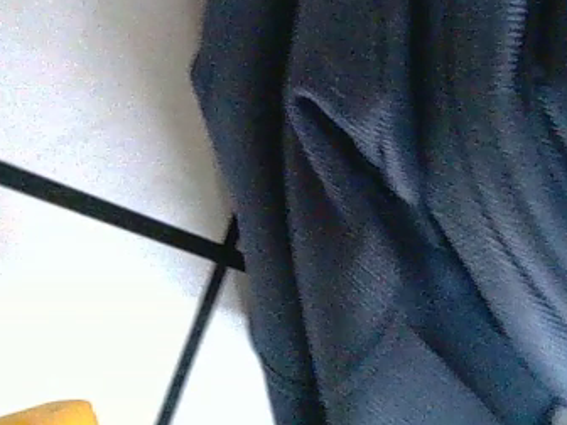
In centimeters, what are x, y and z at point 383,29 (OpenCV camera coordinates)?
(1.5, -2.8, 10.0)

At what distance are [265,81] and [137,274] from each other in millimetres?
46

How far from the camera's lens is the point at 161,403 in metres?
0.140

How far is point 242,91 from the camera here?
0.390 ft

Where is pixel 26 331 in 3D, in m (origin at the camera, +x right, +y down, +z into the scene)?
(-0.046, 0.021, 0.124)

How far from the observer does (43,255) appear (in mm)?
124

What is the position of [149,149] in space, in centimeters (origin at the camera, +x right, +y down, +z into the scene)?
(-2.6, -1.2, 13.3)

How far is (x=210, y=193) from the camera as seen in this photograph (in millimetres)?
142

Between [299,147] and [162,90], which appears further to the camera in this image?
[162,90]

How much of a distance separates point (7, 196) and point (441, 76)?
7.6 cm

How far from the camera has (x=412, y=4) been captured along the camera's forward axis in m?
0.102

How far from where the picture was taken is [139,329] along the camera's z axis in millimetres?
136

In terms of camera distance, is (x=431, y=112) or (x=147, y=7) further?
(x=147, y=7)

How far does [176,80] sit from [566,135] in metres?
0.075

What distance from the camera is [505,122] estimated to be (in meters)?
0.098

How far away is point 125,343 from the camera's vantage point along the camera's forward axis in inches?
5.29

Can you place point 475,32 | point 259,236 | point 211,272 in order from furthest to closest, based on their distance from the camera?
point 211,272 > point 259,236 > point 475,32

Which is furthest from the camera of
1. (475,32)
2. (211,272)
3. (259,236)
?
(211,272)

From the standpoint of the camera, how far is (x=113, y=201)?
0.427 ft

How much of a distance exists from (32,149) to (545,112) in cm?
8.7

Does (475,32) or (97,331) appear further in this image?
(97,331)

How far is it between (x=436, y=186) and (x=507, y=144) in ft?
0.046
